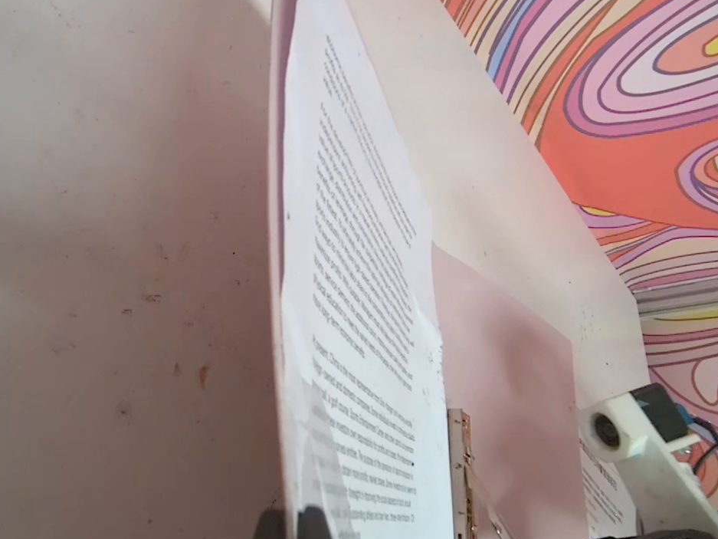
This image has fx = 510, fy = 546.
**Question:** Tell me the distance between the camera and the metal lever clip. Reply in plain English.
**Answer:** It's 32.3cm away.

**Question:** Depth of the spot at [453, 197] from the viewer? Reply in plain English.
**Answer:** Somewhere near 42.3cm.

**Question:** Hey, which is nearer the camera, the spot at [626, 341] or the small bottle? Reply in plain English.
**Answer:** I'd need a view that shows the small bottle, and this one doesn't.

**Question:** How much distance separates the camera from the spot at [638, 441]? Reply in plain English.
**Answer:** Its depth is about 32.8cm.

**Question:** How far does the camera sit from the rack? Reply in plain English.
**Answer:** I don't see the rack anywhere in the frame.

